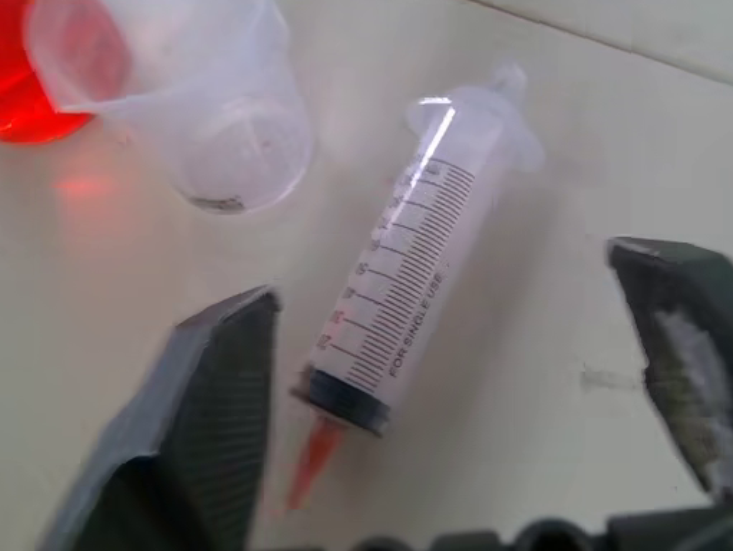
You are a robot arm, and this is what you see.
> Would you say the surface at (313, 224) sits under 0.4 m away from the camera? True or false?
true
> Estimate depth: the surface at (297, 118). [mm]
213 mm
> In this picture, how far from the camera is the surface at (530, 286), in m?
0.196 m
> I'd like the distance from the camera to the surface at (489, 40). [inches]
9.8 in
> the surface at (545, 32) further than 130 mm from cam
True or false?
true
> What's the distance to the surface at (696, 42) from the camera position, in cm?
24.7 cm
